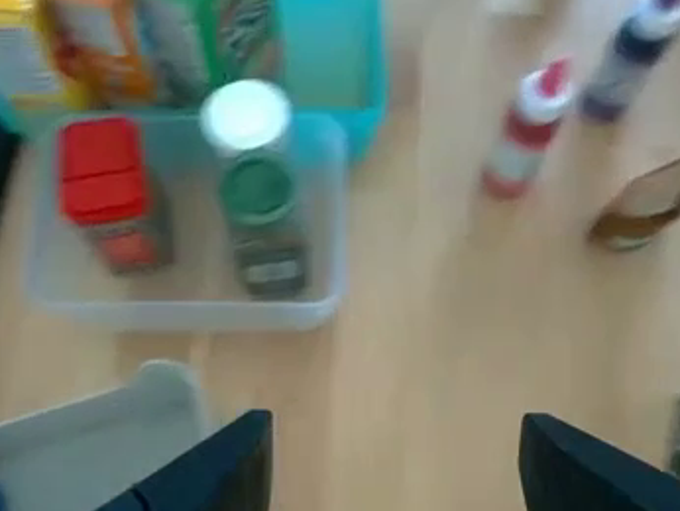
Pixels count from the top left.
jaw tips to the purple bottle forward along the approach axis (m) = 0.34
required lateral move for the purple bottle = right
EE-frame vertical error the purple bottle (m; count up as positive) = +0.10
